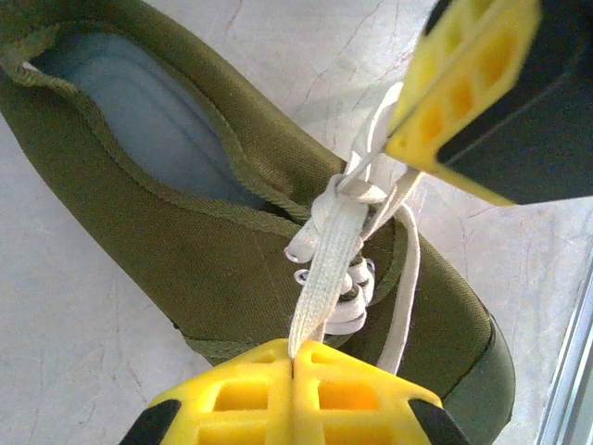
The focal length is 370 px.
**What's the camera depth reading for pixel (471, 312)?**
15.4 centimetres

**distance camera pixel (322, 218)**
10.0 centimetres

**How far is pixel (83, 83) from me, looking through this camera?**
14.5 centimetres

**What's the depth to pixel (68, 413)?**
16.9 centimetres

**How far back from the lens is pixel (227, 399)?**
7.2 centimetres

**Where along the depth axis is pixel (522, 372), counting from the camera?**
20.5 centimetres

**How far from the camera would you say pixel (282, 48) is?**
18.3 centimetres

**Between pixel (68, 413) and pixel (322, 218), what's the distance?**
16.0 centimetres

